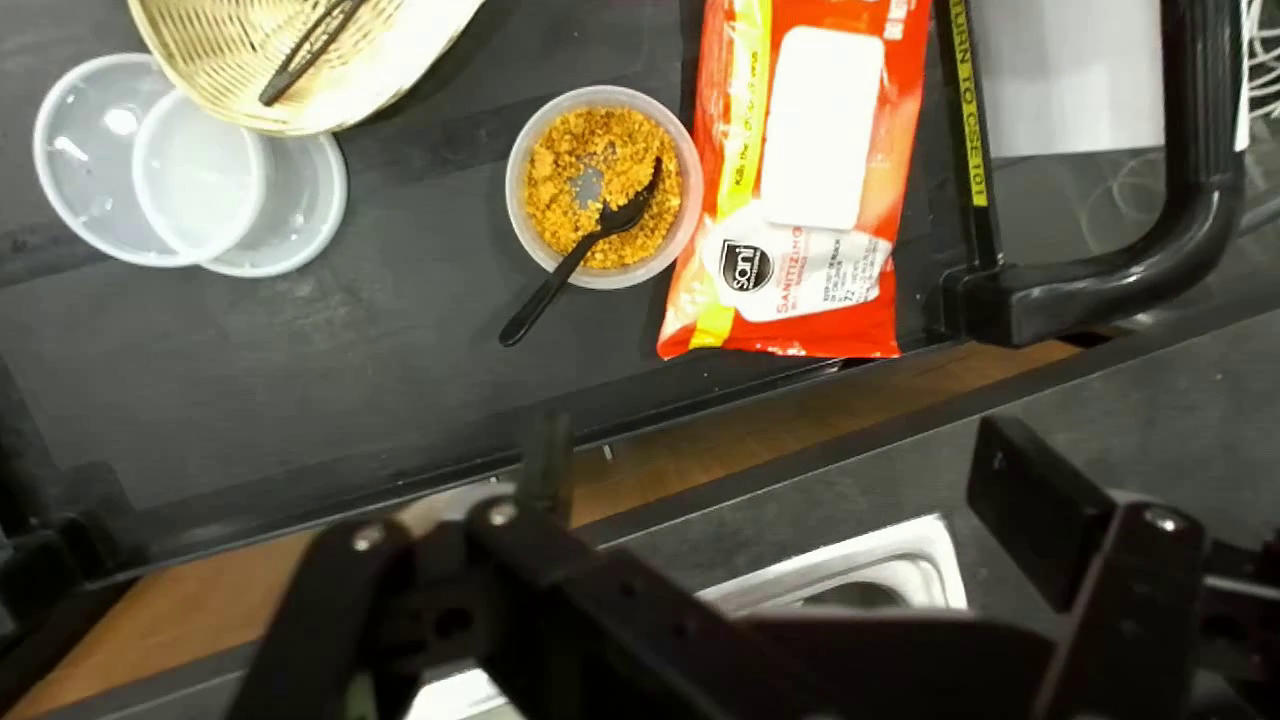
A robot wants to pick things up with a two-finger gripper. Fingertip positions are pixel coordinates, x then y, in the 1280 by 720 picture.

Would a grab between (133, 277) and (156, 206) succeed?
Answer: Yes

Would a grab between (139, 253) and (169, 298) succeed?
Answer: No

